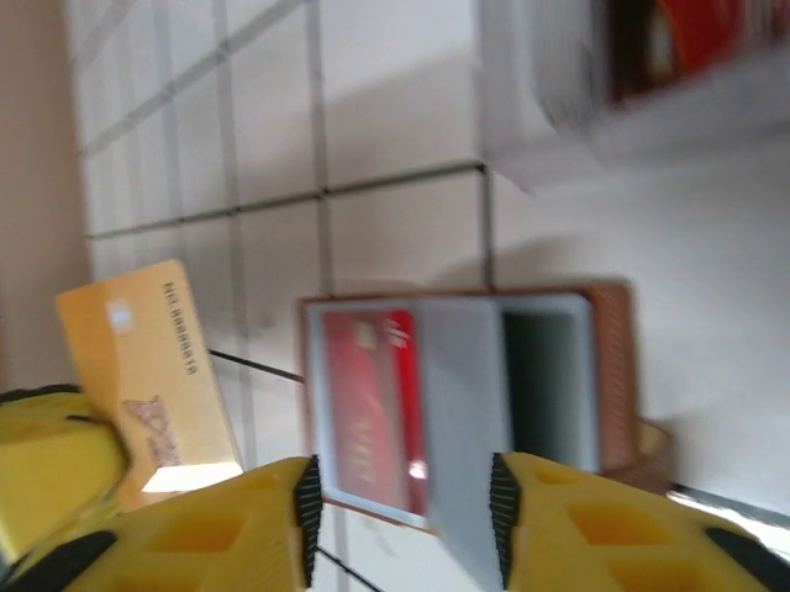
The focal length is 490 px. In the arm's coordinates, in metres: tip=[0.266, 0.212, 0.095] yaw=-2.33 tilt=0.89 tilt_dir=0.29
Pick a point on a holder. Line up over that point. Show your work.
Holder: at (605, 371)
Going straight down, the gripper lands at: (585, 404)
Gap right in the image ≈ 0.005 m
Gap up in the image ≈ 0.010 m
Image right, in the arm's axes = (cos(yaw), sin(yaw)) = (cos(-2.33), sin(-2.33)) = (-0.688, -0.725)
Image up, in the arm's axes = (-sin(yaw), cos(yaw)) = (0.725, -0.688)
Move = gap right * image right + gap up * image up = 0.005 * (-0.688, -0.725) + 0.010 * (0.725, -0.688) = (0.004, -0.011) m
Goal = tip + move = (0.266, 0.212) + (0.004, -0.011) = (0.270, 0.201) m
Distance to move = sqrt(0.004^2 + (-0.011)^2) = 0.012 m
Already lined up (within 0.02 m)? 0.012 < 0.02, so yes
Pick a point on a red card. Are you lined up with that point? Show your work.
Red card: at (372, 413)
Going straight down, the gripper lands at: (585, 404)
Gap right in the image ≈ -0.094 m
Gap up in the image ≈ -0.022 m
Image right, in the arm's axes = (cos(yaw), sin(yaw)) = (cos(-2.33), sin(-2.33)) = (-0.688, -0.725)
Image up, in the arm's axes = (-sin(yaw), cos(yaw)) = (0.725, -0.688)
Move = gap right * image right + gap up * image up = -0.094 * (-0.688, -0.725) + (-0.022) * (0.725, -0.688) = (0.049, 0.083) m
Goal = tip + move = (0.266, 0.212) + (0.049, 0.083) = (0.315, 0.295) m
Distance to move = sqrt(0.049^2 + 0.083^2) = 0.096 m
Lined up (within 0.02 m)? 0.096 >= 0.02, so no
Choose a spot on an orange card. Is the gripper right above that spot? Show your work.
Orange card: at (154, 371)
Going straight down, the gripper lands at: (585, 404)
Gap right in the image ≈ -0.077 m
Gap up in the image ≈ 0.013 m
Image right, in the arm's axes = (cos(yaw), sin(yaw)) = (cos(-2.33), sin(-2.33)) = (-0.688, -0.725)
Image up, in the arm's axes = (-sin(yaw), cos(yaw)) = (0.725, -0.688)
Move = gap right * image right + gap up * image up = -0.077 * (-0.688, -0.725) + 0.013 * (0.725, -0.688) = (0.062, 0.047) m
Goal = tip + move = (0.266, 0.212) + (0.062, 0.047) = (0.328, 0.259) m
Distance to move = sqrt(0.062^2 + 0.047^2) = 0.078 m
Lined up (within 0.02 m)? 0.078 >= 0.02, so no
